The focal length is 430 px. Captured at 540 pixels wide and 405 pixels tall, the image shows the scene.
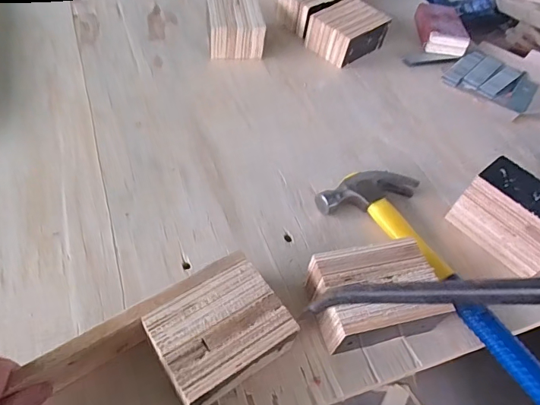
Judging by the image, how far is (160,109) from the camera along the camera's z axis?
665 millimetres

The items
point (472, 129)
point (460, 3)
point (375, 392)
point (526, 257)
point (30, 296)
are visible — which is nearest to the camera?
point (30, 296)

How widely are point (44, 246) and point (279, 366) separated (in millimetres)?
301

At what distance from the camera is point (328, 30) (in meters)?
0.755

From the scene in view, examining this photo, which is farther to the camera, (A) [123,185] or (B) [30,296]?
(A) [123,185]

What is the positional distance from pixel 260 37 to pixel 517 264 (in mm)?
519

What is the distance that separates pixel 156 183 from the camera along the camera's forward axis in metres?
0.570

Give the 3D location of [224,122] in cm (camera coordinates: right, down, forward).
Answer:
(-7.0, -12.2, 65.8)

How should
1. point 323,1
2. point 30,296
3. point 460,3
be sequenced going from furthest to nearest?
1. point 460,3
2. point 323,1
3. point 30,296

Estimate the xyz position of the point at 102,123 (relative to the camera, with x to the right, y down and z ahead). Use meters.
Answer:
(-0.251, -0.118, 0.632)

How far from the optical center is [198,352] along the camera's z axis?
0.375m

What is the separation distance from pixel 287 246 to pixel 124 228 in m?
0.201

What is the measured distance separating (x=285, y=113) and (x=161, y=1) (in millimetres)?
403

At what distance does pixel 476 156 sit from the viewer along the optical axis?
673 mm

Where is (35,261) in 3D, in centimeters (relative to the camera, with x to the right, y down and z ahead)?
(-26.8, 6.7, 47.8)

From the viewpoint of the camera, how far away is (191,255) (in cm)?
50.8

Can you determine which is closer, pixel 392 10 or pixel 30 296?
pixel 30 296

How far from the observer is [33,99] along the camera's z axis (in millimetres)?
646

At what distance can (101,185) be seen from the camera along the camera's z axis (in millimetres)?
557

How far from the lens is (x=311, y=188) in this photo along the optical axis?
0.596 m

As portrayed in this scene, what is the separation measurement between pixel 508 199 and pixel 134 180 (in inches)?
18.04

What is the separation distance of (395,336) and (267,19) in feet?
2.122

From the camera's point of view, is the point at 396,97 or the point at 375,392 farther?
the point at 375,392
